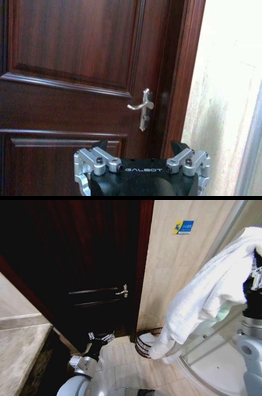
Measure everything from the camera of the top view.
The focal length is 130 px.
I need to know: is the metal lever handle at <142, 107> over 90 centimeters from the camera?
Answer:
No.
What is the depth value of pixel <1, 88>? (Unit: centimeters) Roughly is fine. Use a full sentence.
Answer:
Pixel <1, 88> sits 39 centimeters from the camera.
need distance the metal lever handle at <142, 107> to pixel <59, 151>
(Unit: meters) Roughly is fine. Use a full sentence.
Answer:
The distance of the metal lever handle at <142, 107> from pixel <59, 151> is about 0.32 meters.
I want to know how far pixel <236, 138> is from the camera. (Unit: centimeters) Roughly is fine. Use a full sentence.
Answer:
Pixel <236, 138> has a depth from the camera of 67 centimeters.
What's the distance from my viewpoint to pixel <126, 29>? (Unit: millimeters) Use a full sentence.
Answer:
Pixel <126, 29> has a depth from the camera of 490 millimeters.
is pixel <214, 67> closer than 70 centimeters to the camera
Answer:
Yes.
